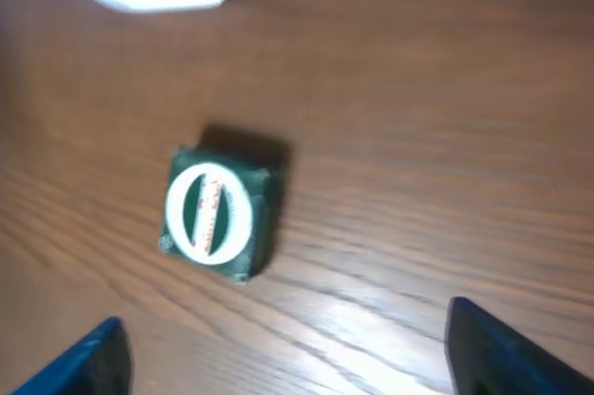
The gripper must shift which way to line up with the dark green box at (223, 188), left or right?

left

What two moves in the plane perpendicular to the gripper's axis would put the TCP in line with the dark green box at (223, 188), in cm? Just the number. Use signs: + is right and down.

-3, 4

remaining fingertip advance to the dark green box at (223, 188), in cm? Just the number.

15

